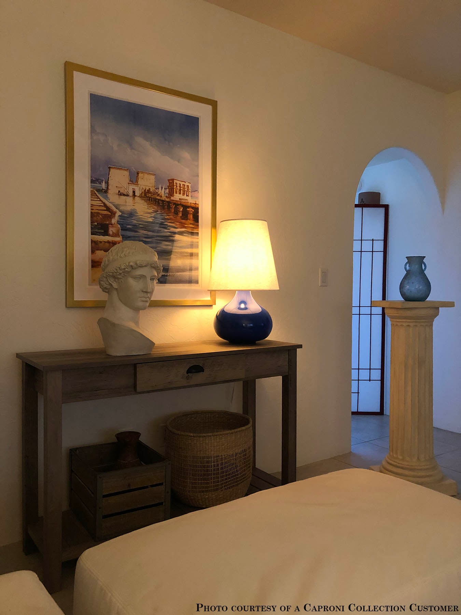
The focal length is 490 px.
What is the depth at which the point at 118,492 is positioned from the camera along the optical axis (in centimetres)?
192

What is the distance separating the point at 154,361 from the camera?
1.94 meters

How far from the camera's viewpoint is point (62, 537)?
75.1 inches

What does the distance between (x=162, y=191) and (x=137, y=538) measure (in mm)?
1701

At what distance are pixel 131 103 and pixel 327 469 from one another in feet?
7.34

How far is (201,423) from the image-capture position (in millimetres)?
2529

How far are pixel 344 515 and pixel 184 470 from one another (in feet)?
4.04

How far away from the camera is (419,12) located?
258cm

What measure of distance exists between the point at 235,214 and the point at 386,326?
86.0 inches

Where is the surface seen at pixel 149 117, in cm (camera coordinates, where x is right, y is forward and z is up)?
(-38, 233, 90)

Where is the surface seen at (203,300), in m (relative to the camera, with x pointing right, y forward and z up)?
(-0.14, 2.55, 0.03)

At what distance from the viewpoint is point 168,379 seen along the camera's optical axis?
1982 millimetres

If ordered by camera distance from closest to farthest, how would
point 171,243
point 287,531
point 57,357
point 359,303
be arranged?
point 287,531
point 57,357
point 171,243
point 359,303

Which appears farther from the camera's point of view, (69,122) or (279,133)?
(279,133)

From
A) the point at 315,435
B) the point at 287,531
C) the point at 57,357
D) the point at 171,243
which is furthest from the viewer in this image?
the point at 315,435

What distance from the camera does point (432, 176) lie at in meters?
3.68

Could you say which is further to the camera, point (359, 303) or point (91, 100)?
point (359, 303)

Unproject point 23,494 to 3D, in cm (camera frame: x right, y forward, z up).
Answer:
(-85, 202, -77)

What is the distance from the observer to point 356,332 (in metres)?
4.35

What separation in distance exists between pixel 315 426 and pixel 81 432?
4.76 ft

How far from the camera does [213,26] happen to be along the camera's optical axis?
252cm

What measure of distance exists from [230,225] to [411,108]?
1.98m

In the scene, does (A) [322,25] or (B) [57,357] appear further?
(A) [322,25]
